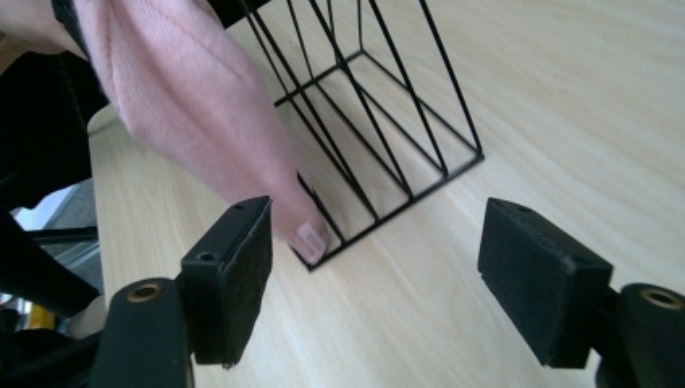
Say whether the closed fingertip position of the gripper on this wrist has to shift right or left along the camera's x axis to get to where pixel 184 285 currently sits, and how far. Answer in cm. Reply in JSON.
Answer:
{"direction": "left", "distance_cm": 3.9}

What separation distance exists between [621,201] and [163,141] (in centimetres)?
27.6

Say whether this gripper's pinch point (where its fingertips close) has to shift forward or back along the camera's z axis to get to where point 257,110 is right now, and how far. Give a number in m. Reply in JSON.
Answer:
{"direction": "forward", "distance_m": 0.073}

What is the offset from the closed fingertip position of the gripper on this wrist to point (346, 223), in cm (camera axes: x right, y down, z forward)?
(-0.5, 1.7, 16.5)

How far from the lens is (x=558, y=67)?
0.973 ft

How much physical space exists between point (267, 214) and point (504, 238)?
6.2 cm

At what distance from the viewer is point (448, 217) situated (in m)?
0.256

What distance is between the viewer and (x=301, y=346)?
23.9 cm

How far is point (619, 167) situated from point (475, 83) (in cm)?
13.1

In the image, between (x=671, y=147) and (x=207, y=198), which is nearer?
(x=671, y=147)

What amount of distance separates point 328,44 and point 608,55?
26.9 cm

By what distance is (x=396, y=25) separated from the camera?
0.389m

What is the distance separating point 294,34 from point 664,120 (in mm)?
372

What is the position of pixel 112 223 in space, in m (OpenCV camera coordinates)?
(-0.234, 0.031, 0.356)

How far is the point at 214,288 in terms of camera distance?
0.067m

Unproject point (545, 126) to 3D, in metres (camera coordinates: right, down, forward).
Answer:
(0.158, -0.052, 0.271)

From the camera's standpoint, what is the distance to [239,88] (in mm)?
175

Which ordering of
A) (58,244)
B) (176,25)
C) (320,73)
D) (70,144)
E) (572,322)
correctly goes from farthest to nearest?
(58,244) → (70,144) → (320,73) → (176,25) → (572,322)

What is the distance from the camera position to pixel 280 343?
24.4 centimetres

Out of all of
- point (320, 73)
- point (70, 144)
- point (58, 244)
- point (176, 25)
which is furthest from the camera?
point (58, 244)

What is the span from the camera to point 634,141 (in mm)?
245

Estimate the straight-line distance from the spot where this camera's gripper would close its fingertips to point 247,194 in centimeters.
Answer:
10.8

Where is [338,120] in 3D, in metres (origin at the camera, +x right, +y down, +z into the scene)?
(-0.003, -0.071, 0.339)

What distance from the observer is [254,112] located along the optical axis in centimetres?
18.4

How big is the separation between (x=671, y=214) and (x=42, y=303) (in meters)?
0.726

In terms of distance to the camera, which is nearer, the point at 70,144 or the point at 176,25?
the point at 176,25

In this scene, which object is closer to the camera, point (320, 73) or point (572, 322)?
point (572, 322)
